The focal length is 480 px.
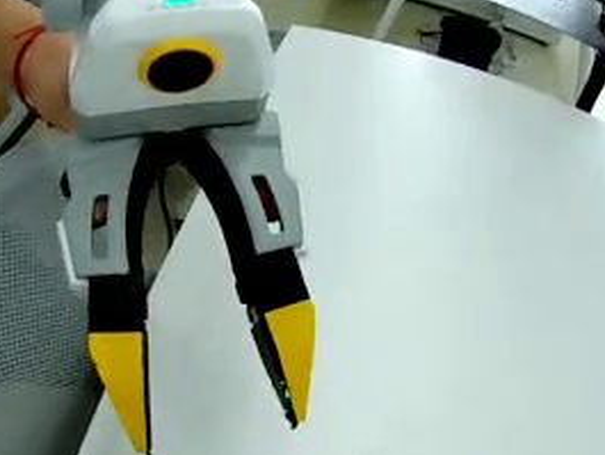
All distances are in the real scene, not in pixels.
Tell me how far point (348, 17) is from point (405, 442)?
2.512 metres

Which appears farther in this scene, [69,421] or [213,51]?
[69,421]

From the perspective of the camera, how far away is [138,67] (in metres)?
0.144

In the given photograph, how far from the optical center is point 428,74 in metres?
0.630

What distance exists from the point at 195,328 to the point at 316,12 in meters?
2.455

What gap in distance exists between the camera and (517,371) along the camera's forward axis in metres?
0.360

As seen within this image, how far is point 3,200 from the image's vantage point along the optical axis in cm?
27.5

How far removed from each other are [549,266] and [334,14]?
92.44 inches

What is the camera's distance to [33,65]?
0.212 meters

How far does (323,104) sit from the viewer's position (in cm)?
55.5

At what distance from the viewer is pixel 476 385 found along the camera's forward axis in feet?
1.144

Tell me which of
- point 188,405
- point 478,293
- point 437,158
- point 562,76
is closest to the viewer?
point 188,405

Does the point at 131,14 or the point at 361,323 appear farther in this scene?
the point at 361,323

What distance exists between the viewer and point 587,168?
554 millimetres

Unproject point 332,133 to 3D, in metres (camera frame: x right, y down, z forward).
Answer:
(0.033, -0.103, 0.519)

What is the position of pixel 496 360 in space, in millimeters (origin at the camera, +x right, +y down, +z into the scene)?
(162, 102, 365)

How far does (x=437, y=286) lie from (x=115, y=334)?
0.301 m

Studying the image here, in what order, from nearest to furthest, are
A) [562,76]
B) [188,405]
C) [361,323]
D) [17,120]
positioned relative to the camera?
1. [188,405]
2. [361,323]
3. [17,120]
4. [562,76]

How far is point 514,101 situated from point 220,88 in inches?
22.76

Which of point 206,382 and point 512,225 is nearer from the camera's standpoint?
point 206,382

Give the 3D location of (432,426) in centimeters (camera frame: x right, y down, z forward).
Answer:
(9.9, 14.1, 32.4)

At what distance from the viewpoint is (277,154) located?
20.1cm

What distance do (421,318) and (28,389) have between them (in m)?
0.308
